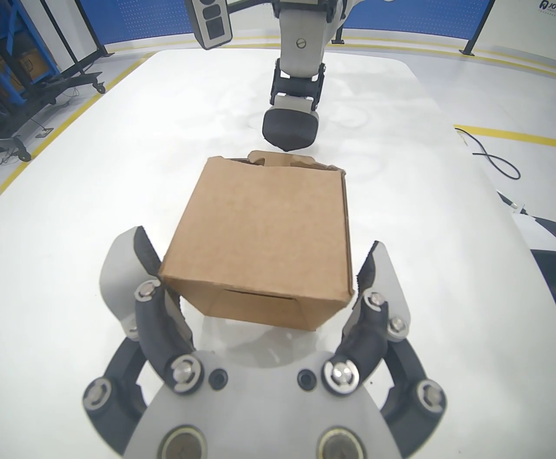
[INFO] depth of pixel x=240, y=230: 10.0 cm
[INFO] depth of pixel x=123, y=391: 6.5 cm
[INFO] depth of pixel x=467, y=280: 16.5 cm
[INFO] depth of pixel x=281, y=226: 10.0 cm
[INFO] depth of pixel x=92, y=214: 20.9 cm
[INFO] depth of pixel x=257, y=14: 210.7 cm
